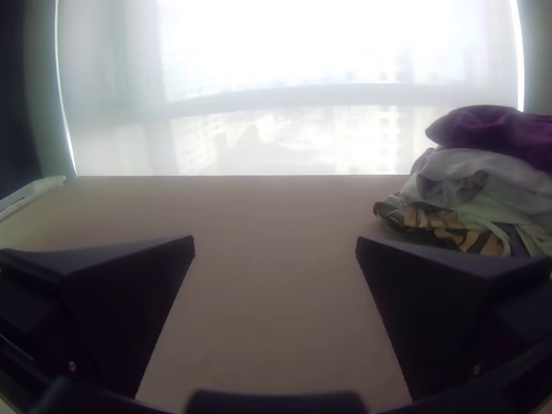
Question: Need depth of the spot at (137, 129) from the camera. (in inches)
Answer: Approx. 35in.

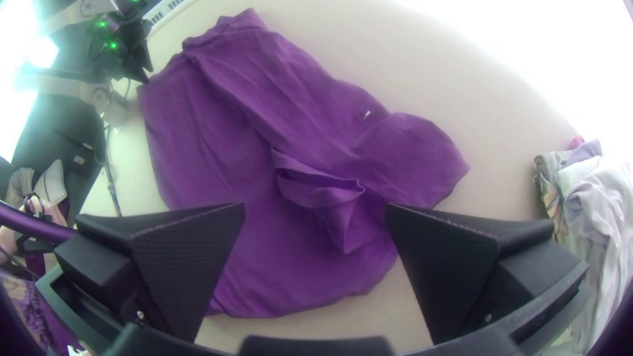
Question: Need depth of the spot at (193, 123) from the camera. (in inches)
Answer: Approx. 13in.

